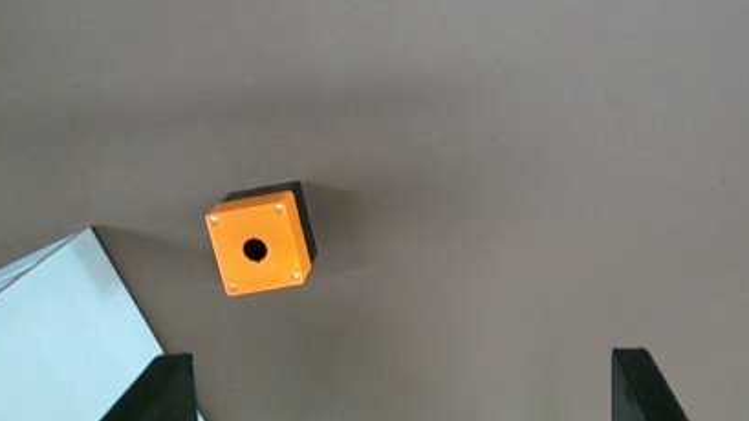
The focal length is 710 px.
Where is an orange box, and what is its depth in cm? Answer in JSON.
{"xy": [260, 231], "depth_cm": 62.0}
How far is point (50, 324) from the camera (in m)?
0.57
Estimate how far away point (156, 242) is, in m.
0.69
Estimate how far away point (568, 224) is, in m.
0.68
